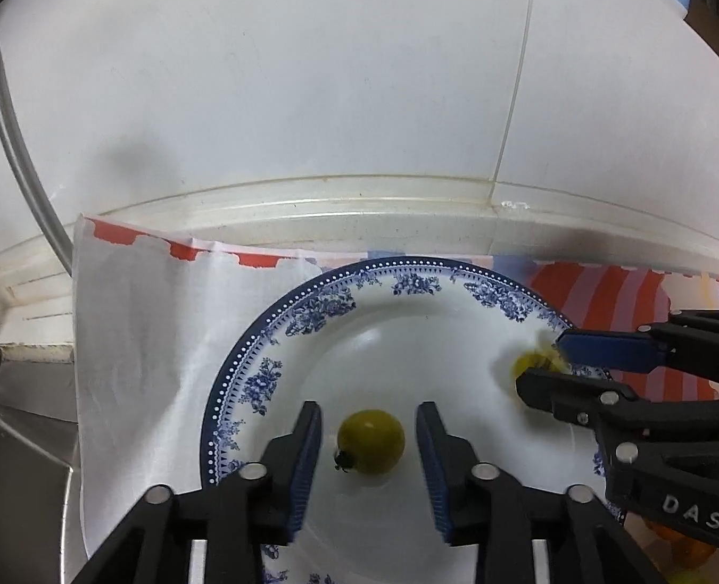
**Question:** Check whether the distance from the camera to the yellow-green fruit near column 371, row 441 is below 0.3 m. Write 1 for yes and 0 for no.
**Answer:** 1

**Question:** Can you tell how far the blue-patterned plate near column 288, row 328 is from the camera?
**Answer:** The camera is separated from the blue-patterned plate near column 288, row 328 by 0.172 m.

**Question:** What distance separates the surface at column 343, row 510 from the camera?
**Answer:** The range from the camera to the surface at column 343, row 510 is 0.114 m.

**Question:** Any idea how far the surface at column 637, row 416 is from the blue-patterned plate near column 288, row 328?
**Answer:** Between the surface at column 637, row 416 and the blue-patterned plate near column 288, row 328, the distance is 0.162 m.

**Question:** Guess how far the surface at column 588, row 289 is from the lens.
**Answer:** The z-distance from the camera to the surface at column 588, row 289 is 0.209 m.

